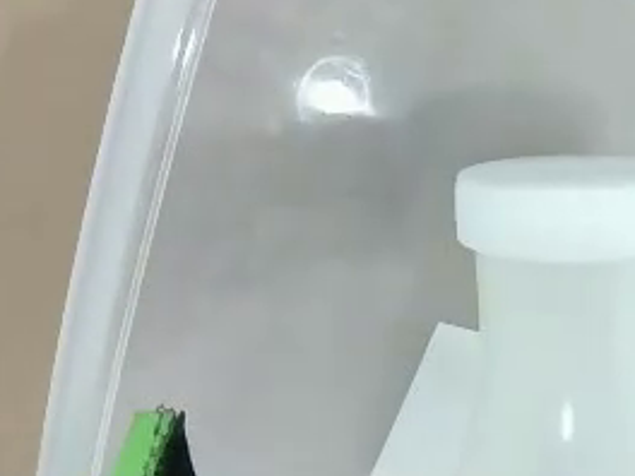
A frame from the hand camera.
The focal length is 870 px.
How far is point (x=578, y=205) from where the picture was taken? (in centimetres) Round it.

16

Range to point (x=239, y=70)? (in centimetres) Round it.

19

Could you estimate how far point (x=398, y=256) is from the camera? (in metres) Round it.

0.21

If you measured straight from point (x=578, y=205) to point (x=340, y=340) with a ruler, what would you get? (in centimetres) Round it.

8

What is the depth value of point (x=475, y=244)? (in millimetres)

173

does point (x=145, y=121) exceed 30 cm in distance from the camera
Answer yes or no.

no

